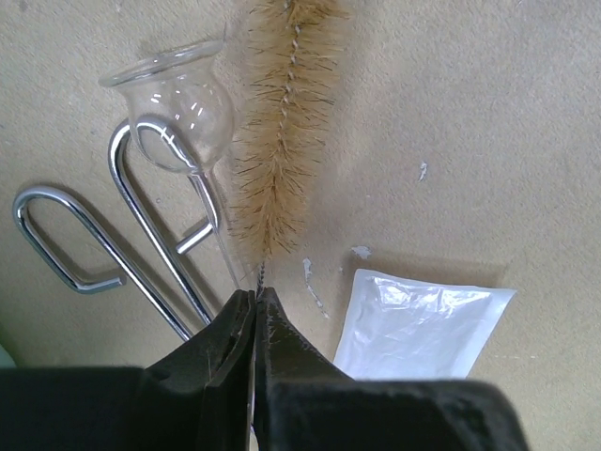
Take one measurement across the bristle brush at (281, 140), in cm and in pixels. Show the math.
Physical span ≈ 3.0 cm
Edge pixels: (238, 134), (323, 147)
Span in pixels = √((323 − 238)² + (147 − 134)²) = 86 px
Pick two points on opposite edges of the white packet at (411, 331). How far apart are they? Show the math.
Physical span ≈ 6.0 cm
Edge pixels: (344, 322), (486, 341)
Span in pixels = √((486 − 344)² + (341 − 322)²) = 143 px
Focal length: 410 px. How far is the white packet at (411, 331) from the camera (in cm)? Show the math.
Depth = focal length × physical span / span in pixels = 410 × 6.0 / 143 = 17.2 cm
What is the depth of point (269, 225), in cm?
15.3
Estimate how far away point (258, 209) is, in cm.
15.1
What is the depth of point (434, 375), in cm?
17.6
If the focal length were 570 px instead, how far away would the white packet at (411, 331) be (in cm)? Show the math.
Depth = focal length × physical span / span in pixels = 570 × 6.0 / 143 = 23.9 cm
